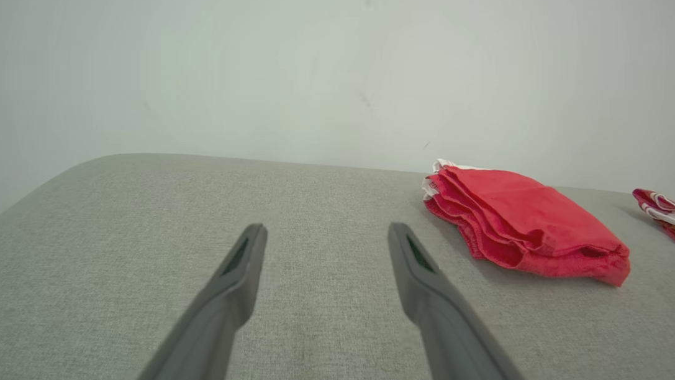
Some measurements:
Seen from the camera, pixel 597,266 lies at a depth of 27.3 cm.
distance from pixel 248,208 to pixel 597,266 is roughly 32.9 cm
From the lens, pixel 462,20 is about 57.6 cm away.
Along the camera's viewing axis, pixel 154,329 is 19.3 cm out.
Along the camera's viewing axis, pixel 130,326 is 19.2 cm out.
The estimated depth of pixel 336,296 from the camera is 23.6 cm.
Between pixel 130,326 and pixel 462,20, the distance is 67.1 cm.
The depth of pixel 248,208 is 32.4 cm.
